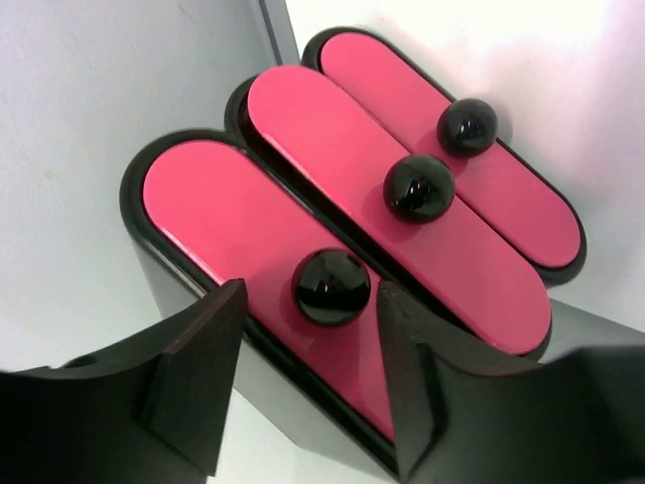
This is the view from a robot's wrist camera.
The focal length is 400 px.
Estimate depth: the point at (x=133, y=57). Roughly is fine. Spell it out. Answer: twenty-seven centimetres
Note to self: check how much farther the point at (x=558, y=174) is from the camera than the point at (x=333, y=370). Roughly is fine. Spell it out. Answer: eight centimetres
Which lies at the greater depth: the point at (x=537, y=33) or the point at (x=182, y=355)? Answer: the point at (x=537, y=33)
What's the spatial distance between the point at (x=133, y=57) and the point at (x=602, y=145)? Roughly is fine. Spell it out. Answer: thirty centimetres
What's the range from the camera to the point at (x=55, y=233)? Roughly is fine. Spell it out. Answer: twenty-seven centimetres
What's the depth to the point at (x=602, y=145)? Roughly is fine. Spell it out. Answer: twenty centimetres
